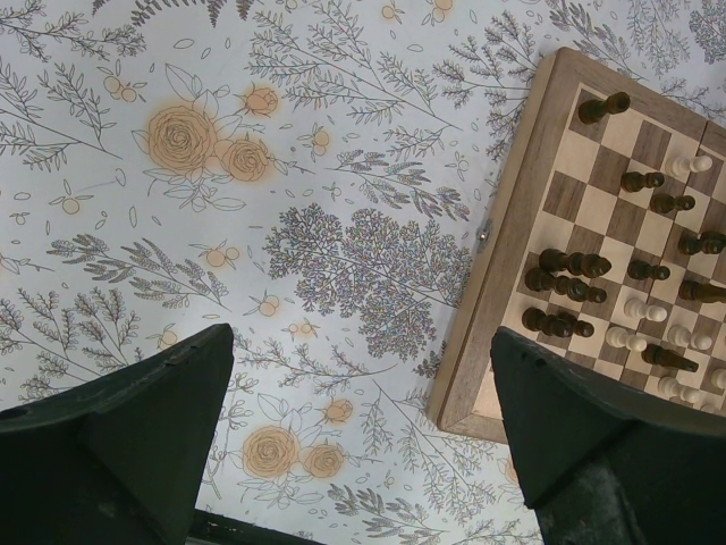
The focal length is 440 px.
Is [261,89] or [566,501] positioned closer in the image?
[566,501]

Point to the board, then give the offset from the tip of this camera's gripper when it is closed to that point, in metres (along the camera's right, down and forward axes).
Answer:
(509, 233), offset (0.106, -0.050, 0.166)

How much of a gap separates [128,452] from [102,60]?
26.4 centimetres

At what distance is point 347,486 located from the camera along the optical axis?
0.334 meters

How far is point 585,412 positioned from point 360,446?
271mm

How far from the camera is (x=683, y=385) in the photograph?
14.72 inches

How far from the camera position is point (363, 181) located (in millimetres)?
309

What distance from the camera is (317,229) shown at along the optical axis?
304mm

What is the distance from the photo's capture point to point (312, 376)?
0.316 meters

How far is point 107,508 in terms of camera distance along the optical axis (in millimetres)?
78

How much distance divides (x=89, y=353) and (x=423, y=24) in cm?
31.3

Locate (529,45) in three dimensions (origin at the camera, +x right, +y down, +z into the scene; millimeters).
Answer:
(123, -173, 329)

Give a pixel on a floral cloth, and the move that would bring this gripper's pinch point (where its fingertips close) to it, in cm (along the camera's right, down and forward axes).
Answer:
(342, 170), offset (-1.4, -9.2, 15.5)

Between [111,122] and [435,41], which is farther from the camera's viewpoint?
[435,41]

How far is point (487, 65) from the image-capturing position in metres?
0.322

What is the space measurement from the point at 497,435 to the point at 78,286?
0.306 metres

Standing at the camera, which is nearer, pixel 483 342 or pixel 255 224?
pixel 255 224

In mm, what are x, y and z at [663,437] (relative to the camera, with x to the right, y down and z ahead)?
(43, 23, 63)

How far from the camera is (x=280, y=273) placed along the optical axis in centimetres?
30.2
